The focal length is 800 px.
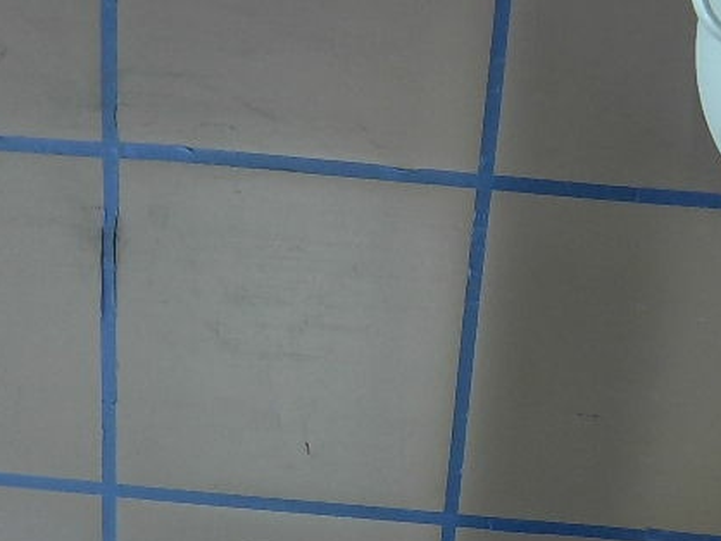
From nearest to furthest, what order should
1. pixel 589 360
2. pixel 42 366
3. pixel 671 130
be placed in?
pixel 671 130 < pixel 589 360 < pixel 42 366

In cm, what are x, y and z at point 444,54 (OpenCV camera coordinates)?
(5.2, -13.5, 49.4)

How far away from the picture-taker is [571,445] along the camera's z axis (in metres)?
0.535

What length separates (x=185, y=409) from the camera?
1.846ft

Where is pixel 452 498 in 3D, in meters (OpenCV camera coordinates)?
(0.064, 0.160, 0.554)

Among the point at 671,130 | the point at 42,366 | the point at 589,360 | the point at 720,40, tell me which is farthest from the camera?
the point at 42,366

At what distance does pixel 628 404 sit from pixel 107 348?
0.355 m

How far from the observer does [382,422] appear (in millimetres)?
548

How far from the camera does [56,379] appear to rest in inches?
22.42

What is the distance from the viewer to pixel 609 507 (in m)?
0.541

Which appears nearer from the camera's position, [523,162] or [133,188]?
[523,162]

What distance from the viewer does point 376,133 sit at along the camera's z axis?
509mm

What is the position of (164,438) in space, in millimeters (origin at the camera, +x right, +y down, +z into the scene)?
(-135, 117, 569)

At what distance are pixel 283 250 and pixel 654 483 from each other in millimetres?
299

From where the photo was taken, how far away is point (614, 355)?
51.9 cm

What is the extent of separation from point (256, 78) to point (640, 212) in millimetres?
259

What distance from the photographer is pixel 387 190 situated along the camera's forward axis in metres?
0.516

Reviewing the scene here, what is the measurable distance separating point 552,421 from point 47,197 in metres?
0.366

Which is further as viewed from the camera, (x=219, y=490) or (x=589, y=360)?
(x=219, y=490)

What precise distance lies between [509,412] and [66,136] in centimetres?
34.2

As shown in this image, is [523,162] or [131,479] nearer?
[523,162]

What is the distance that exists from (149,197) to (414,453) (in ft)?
0.810

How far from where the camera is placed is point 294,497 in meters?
0.567
